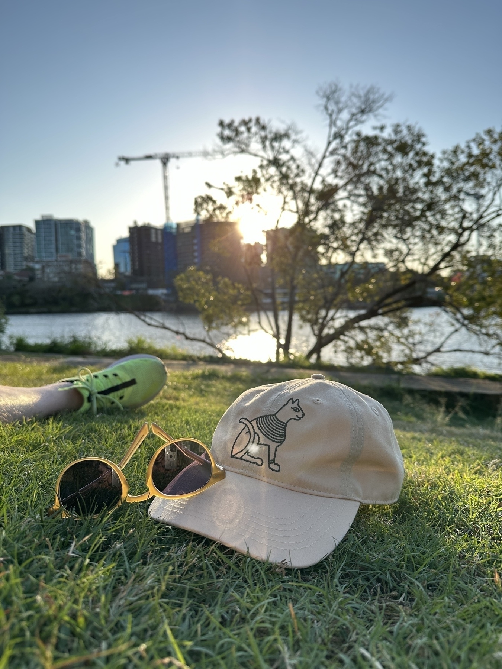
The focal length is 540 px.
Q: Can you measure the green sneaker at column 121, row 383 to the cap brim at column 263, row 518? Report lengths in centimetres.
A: ~54.8 centimetres
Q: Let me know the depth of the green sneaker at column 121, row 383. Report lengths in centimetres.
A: ~91.1 centimetres
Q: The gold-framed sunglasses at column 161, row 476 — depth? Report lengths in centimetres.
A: ~46.7 centimetres
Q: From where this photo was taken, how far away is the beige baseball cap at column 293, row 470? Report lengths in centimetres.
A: ~43.9 centimetres
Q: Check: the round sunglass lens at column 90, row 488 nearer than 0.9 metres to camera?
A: yes
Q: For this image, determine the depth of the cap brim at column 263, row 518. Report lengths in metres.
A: ~0.418 metres
